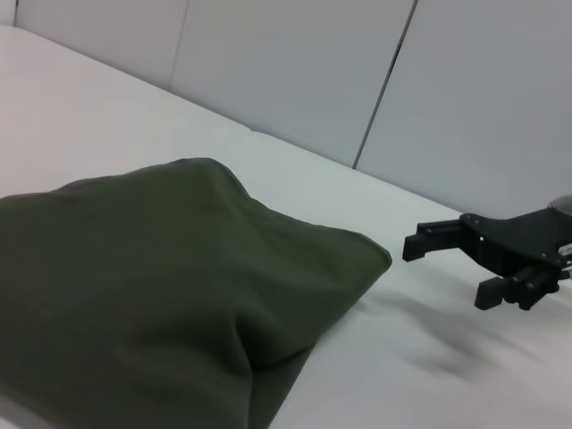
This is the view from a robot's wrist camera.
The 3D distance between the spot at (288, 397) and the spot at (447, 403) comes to 0.109 m.
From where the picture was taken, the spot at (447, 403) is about 0.345 m away.
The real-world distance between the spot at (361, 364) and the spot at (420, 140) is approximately 0.521 m.
